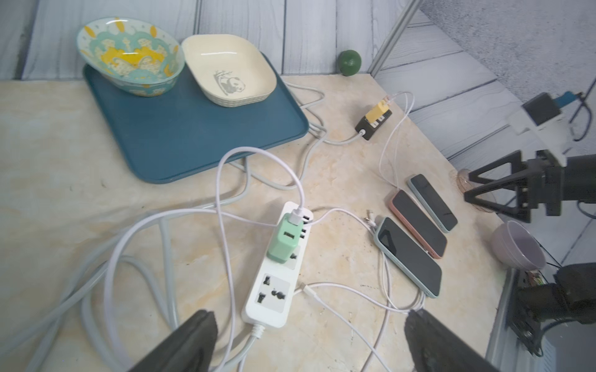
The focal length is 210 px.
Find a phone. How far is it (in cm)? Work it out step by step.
Location: (404, 252)
Opposite edges: (379, 227), (440, 287)
Apparent size = √((440 - 379)² + (287 - 227)²) = 86 px
Real size ≈ 14.9 cm
Distance from the camera = focal length × real size / apparent size = 210 × 14.9 / 86 = 36.4 cm
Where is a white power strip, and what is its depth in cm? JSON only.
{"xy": [265, 310], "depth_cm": 22.9}
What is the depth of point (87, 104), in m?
0.293
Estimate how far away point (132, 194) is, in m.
0.259
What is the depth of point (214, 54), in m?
0.382
